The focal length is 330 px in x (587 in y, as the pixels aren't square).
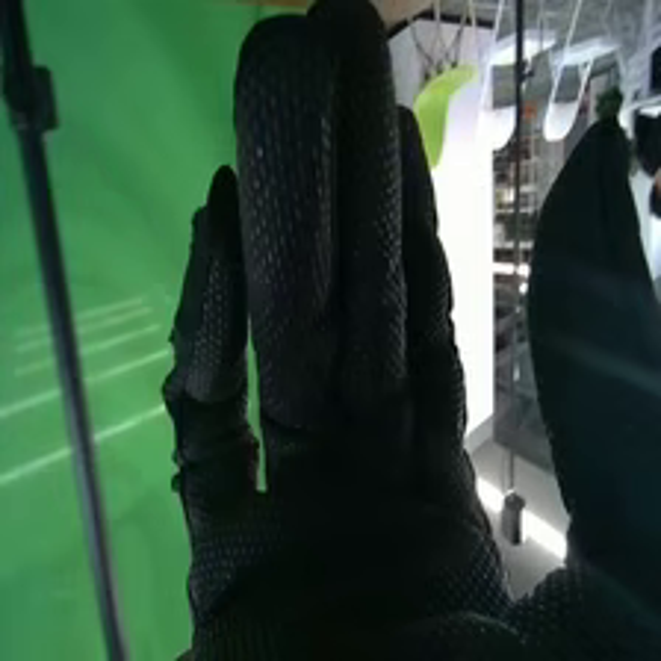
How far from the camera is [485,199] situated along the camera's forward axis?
3010mm

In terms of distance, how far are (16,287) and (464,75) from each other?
2.762 meters

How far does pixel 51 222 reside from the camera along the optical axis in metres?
0.319

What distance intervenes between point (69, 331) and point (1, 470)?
93.5 cm

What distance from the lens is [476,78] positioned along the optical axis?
2.694 meters

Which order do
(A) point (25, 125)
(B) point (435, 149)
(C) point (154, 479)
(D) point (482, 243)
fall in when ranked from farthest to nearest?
(D) point (482, 243)
(B) point (435, 149)
(C) point (154, 479)
(A) point (25, 125)

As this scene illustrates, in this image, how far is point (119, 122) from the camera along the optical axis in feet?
3.269

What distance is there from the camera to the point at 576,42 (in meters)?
2.503

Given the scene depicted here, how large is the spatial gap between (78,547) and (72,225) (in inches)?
22.45

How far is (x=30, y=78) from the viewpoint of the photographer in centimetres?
29.9

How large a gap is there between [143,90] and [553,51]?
2.795 meters

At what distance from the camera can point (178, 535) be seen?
1.224 meters

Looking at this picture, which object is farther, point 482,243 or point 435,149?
point 482,243

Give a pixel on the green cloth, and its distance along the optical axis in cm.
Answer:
(104, 252), 101.4 cm

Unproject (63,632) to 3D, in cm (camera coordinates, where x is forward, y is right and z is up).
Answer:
(104.2, -85.1, -54.0)

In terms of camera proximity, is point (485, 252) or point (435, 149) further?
point (485, 252)

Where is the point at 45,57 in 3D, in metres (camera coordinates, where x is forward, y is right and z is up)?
(0.910, -0.792, 0.419)

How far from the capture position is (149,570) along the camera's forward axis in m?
1.170
